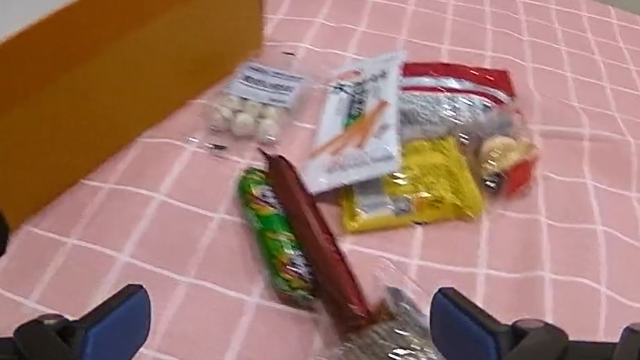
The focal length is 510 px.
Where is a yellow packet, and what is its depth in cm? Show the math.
Pixel: (413, 189)
Edges: (338, 192), (474, 177)
Size in the image = √((474 − 338)² + (192 − 177)²) = 137 px
Real size ≈ 8.4 cm
Distance = focal length × real size / size in the image = 510 × 8.4 / 137 = 31.3 cm
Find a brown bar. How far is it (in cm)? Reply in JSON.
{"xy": [316, 245], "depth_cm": 25.1}
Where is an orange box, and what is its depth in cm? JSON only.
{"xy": [79, 66], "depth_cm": 27.6}
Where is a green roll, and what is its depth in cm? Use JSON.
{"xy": [275, 237], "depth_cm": 26.2}
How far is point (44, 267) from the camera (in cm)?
27.0
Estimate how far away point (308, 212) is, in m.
0.264
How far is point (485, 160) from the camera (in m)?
0.300
